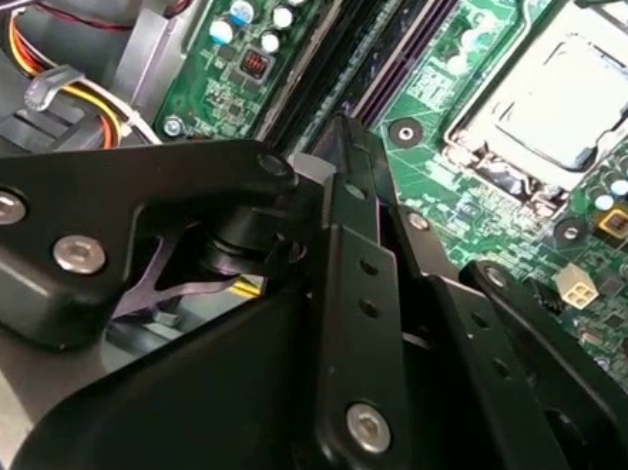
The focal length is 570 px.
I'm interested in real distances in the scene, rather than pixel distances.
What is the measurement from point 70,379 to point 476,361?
0.06 m

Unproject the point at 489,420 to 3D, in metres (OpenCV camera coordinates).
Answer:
(0.023, 0.024, 0.075)

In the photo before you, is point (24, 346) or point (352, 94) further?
point (352, 94)

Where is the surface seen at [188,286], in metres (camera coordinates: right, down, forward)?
(-0.024, 0.010, 0.107)

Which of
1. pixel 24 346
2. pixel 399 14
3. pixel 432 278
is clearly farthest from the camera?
pixel 399 14

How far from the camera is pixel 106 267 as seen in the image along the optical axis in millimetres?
73

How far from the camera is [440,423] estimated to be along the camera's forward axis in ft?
0.27

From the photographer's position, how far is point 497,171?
0.20 metres

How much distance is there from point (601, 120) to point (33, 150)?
0.704 ft

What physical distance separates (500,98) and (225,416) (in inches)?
6.06

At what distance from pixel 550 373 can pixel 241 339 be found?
60 millimetres

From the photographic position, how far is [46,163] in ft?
0.27

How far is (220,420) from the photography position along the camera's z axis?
0.07 meters

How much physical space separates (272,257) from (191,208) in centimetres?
2.3

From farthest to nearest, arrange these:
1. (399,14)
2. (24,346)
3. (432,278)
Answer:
(399,14) > (432,278) > (24,346)

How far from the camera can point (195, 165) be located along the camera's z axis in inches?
3.99

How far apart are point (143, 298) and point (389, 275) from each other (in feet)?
0.14

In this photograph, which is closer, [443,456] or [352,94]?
[443,456]

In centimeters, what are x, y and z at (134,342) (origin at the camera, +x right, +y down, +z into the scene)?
(-8.6, 5.1, 27.3)

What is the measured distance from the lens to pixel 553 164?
0.20 metres

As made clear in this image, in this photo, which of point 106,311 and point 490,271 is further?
point 490,271

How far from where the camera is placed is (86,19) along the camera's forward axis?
203mm

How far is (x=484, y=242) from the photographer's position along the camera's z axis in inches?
8.77
